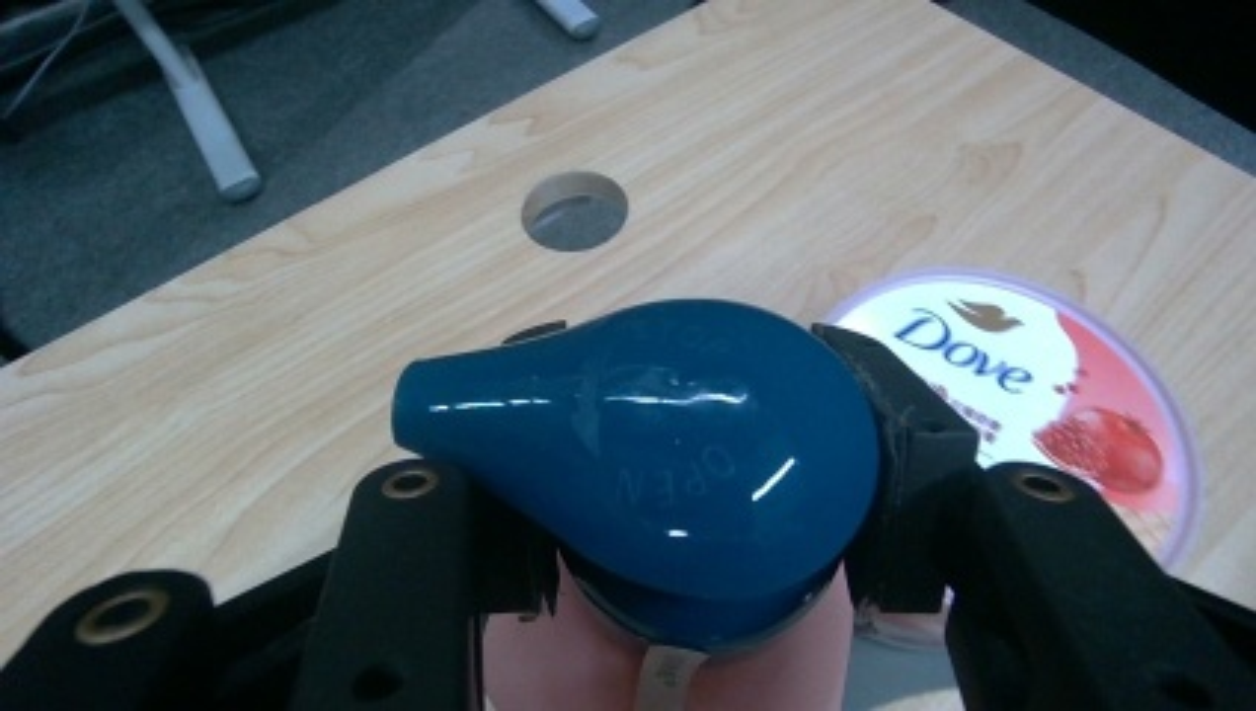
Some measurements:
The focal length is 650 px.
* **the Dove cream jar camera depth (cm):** 16.6
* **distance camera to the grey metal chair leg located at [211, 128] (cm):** 122.5
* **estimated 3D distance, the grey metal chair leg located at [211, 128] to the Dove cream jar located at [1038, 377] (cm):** 146.2
